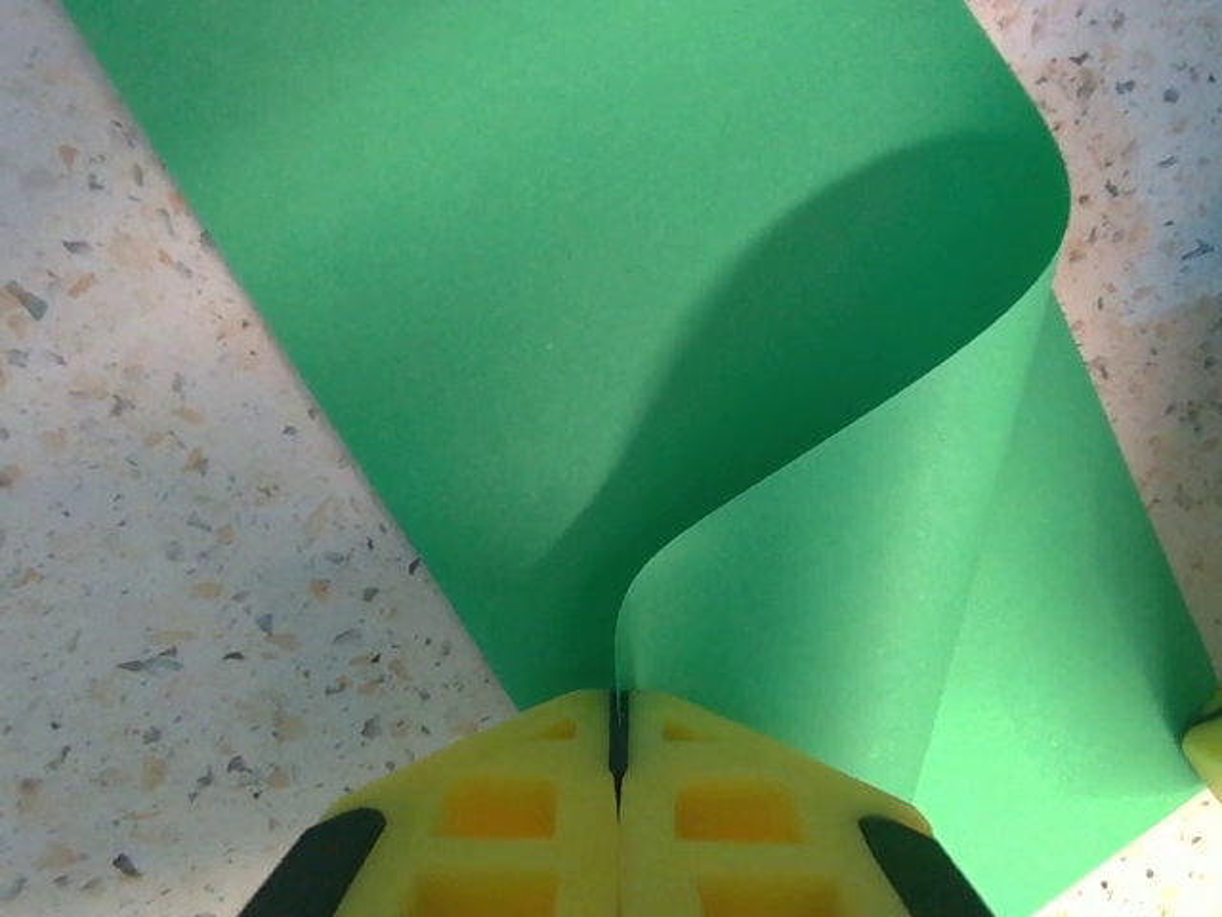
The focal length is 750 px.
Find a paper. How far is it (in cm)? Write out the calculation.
Position in the image: (659, 297)
Endpoints: (414, 544), (1045, 130)
Size in the image = sqrt((1045 - 414)^2 + (544 - 130)^2) = 755 px
Actual size: about 10.1 cm
Depth = focal length * actual size / size in the image = 750 * 10.1 / 755 = 10.0 cm
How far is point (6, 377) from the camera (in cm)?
8.3
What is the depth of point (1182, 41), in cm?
10.5
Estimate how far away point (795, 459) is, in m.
0.10
